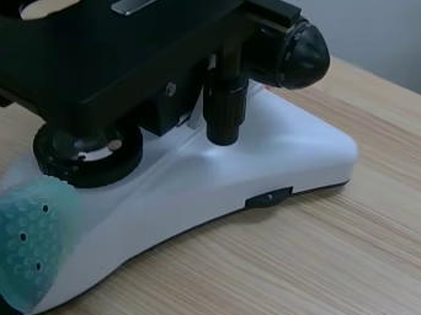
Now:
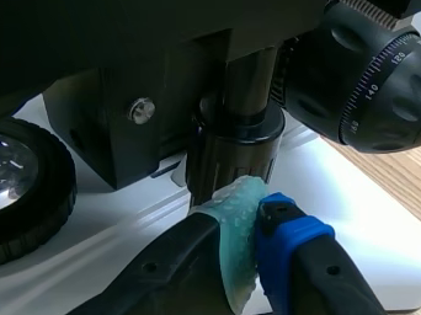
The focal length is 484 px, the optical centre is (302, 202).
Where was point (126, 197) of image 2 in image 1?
[167, 139]
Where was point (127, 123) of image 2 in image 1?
[164, 98]
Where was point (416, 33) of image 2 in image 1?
[305, 20]
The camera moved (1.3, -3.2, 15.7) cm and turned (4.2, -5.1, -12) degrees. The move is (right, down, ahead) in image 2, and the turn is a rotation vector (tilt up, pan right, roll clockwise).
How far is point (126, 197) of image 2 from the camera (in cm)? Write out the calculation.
In image 1: (167, 139)
Lens distortion: small
With the camera's turn undone = (167, 139) rotated by (-4.2, 5.1, 12) degrees = (225, 154)
Disparity in x = 225 − 126 = 99 px
Pixels from centre = 225 − 302 = -77 px
Depth = (focal length × move right − pixels from centre × move ahead) / disparity = (484 × 1.3 − (-77) × 15.7) / 99 = (629.2 − (-1208.9)) / 99 = 1838.1 / 99 = 18.6 cm
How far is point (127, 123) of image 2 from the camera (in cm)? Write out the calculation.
In image 1: (164, 98)
Lens distortion: small
With the camera's turn undone = (164, 98) rotated by (-4.2, 5.1, 12) degrees = (231, 115)
Disparity in x = 231 − 127 = 104 px
Pixels from centre = 231 − 302 = -71 px
Depth = (focal length × move right − pixels from centre × move ahead) / disparity = (484 × 1.3 − (-71) × 15.7) / 104 = (629.2 − (-1114.7)) / 104 = 1743.9 / 104 = 16.8 cm
